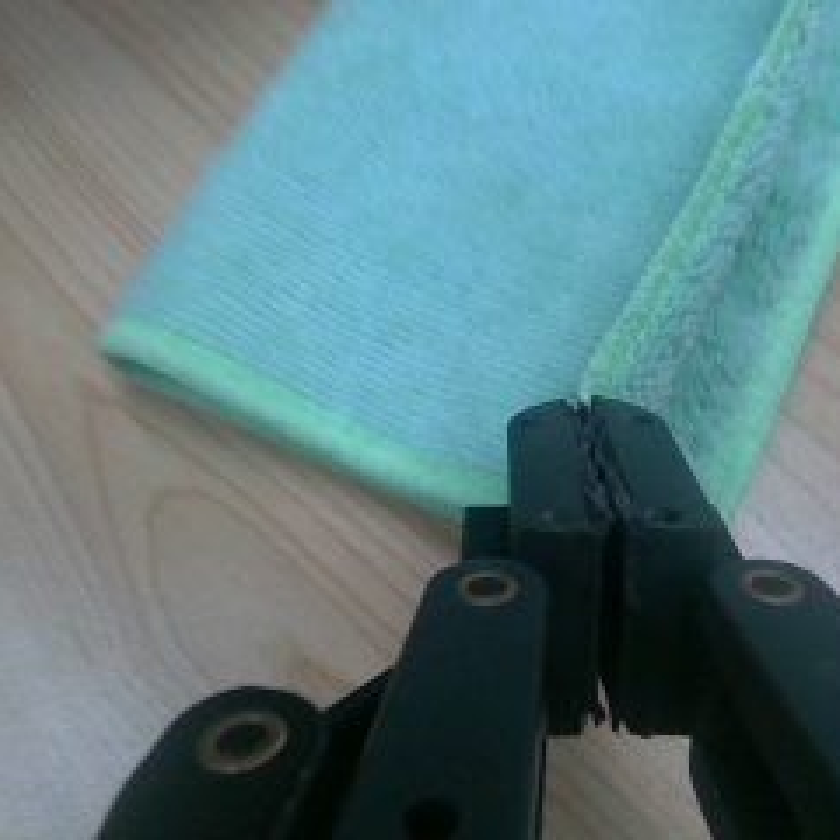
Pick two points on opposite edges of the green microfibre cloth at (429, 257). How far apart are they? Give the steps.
True span ≈ 14.2 cm
Edge pixels: (152, 257), (834, 257)
Apparent span = 834 - 152 = 682 px
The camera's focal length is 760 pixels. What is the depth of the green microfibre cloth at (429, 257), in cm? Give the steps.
Depth = focal length × true span / apparent span = 760 × 14.2 / 682 = 15.8 cm
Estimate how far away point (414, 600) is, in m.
0.13
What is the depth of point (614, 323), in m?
0.14
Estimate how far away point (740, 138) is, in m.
0.16
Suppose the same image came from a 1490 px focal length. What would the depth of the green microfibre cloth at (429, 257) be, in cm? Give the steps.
Depth = focal length × true span / apparent span = 1490 × 14.2 / 682 = 31.0 cm
